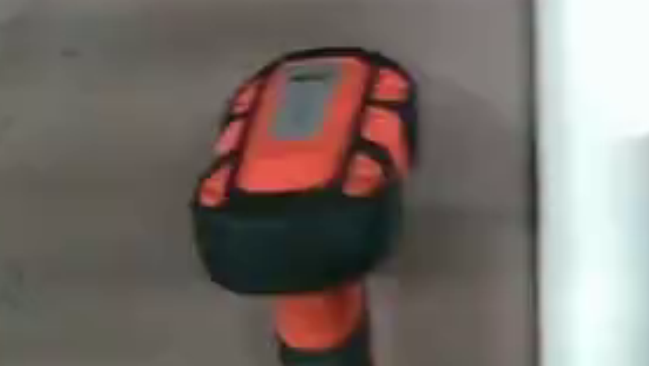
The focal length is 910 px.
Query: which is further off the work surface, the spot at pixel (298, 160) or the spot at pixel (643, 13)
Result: The spot at pixel (298, 160) is higher.
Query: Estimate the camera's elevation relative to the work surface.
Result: It's 0.356 meters up.
